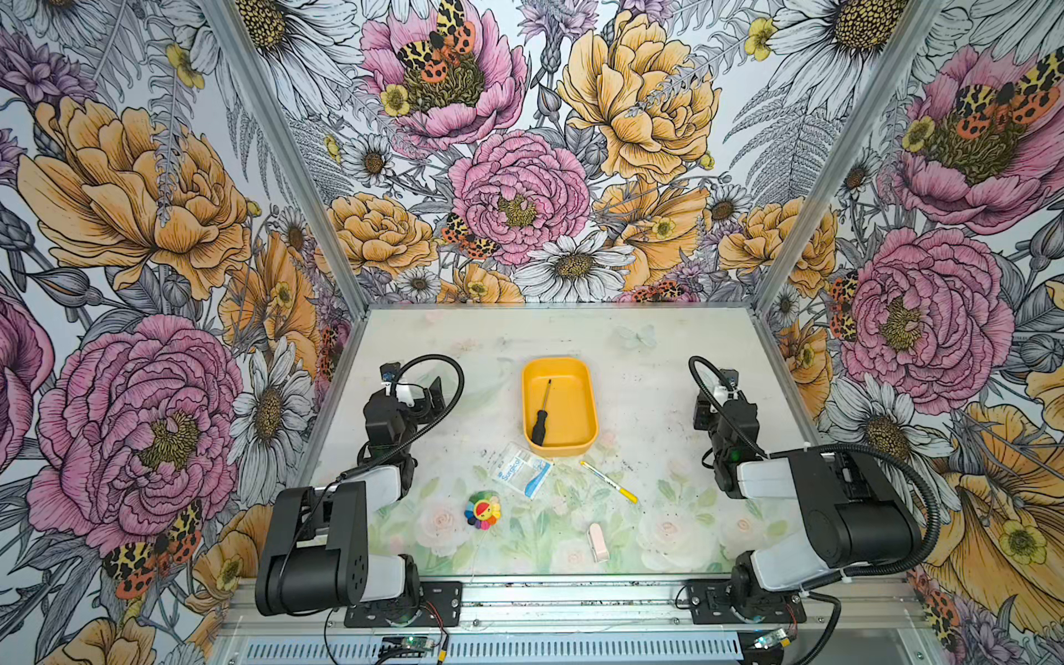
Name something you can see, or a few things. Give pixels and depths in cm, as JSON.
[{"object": "white yellow pen", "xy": [626, 493], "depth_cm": 88.6}, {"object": "colourful round toy", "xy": [483, 510], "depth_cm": 84.9}, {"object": "pink eraser block", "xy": [600, 550], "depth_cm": 79.1}, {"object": "clear plastic packet blue", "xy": [521, 470], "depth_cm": 91.4}]
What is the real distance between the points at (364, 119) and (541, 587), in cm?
99.8
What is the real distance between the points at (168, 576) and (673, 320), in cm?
119.0
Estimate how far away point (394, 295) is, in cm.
125.0
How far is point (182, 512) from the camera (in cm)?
65.8
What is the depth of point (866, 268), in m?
0.878
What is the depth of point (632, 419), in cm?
100.5
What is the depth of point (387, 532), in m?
0.841
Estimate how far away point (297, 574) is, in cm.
42.8
